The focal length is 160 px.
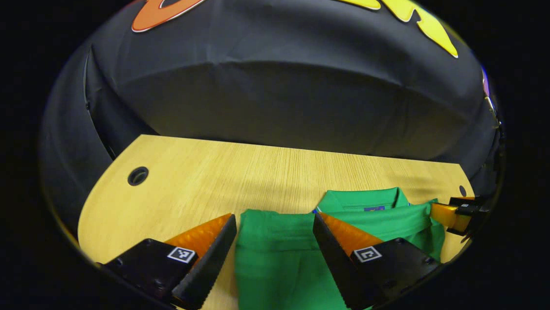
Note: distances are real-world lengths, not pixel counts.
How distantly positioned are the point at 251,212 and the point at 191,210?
0.251 feet

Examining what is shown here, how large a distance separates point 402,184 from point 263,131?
0.894 ft

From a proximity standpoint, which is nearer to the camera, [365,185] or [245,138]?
[365,185]

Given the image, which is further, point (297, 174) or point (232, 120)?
point (232, 120)

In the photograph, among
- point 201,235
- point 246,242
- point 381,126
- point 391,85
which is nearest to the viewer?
point 201,235

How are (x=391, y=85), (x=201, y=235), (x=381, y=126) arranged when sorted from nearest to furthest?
(x=201, y=235) → (x=391, y=85) → (x=381, y=126)

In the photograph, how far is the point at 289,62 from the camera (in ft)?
0.60

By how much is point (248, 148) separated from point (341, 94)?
186 millimetres

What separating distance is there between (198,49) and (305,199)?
30.2 cm

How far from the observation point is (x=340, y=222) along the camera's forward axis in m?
0.12

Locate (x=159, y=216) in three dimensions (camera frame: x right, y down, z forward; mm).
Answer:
(-154, 92, 149)

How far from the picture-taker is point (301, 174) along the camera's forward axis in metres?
0.22

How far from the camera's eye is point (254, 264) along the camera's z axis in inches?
4.79

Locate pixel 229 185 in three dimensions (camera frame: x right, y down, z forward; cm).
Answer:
(-6.2, 4.7, 20.3)

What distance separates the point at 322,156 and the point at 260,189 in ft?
0.41

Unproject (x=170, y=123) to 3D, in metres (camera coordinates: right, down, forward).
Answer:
(-0.234, -0.080, 0.286)

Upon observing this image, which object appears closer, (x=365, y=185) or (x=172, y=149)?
(x=365, y=185)

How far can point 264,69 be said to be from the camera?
196 millimetres

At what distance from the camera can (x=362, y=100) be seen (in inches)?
8.18

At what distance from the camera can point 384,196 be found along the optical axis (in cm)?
17.6

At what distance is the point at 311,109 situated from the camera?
23.4 centimetres

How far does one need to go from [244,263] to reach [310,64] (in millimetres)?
290

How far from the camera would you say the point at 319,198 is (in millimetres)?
189
